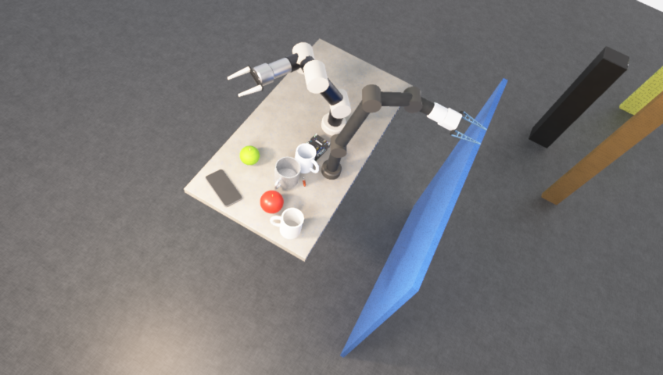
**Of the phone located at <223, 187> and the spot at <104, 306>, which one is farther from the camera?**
The spot at <104, 306>.

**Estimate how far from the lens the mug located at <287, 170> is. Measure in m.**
Approximately 1.62 m.

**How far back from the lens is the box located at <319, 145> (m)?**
Approximately 1.67 m.

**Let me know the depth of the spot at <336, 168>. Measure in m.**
Approximately 1.60 m.

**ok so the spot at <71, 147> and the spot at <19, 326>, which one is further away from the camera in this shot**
The spot at <71, 147>.

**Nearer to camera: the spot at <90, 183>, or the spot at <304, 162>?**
The spot at <304, 162>.

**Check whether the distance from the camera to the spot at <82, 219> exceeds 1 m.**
Yes.

